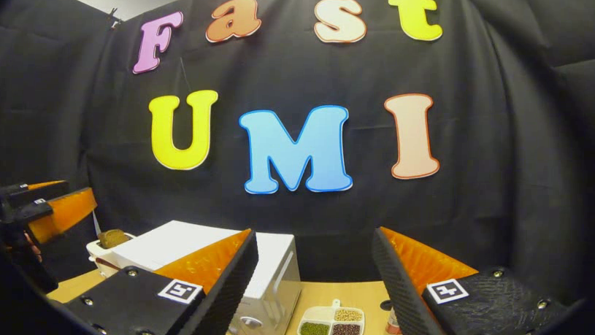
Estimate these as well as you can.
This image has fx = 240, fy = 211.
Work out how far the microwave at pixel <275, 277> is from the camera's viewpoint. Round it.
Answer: 42 centimeters
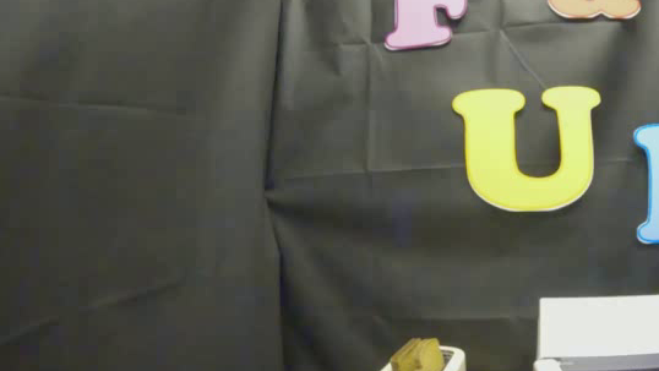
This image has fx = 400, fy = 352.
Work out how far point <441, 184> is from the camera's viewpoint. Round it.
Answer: 85 centimeters
